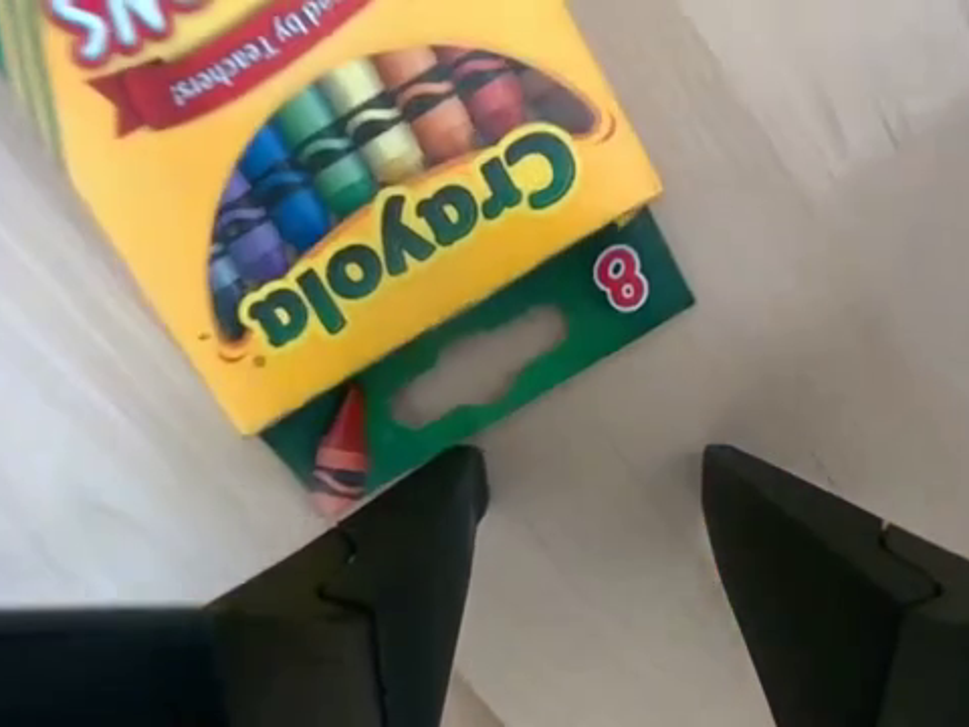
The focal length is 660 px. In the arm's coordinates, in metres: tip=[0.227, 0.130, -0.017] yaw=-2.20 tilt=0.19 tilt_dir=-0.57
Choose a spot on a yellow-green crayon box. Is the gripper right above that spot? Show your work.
Yellow-green crayon box: at (342, 158)
Spot straight below the gripper: (597, 471)
Offset right in the picture ≈ -0.037 m
Offset up in the picture ≈ 0.049 m
Picture right, in the arm's axes = (cos(yaw), sin(yaw)) = (cos(-2.20), sin(-2.20)) = (-0.589, -0.808)
Picture up, in the arm's axes = (-sin(yaw), cos(yaw)) = (0.808, -0.589)
Move = offset right · picture right + offset up · picture up = -0.037 · (-0.589, -0.808) + 0.049 · (0.808, -0.589) = (0.061, 0.001) m
Target = tip + move = (0.227, 0.130) + (0.061, 0.001) = (0.288, 0.131) m
Length of the move = √(0.061² + 0.001²) = 0.061 m
Lined up (within 0.02 m)? 0.061 ≥ 0.02, so no
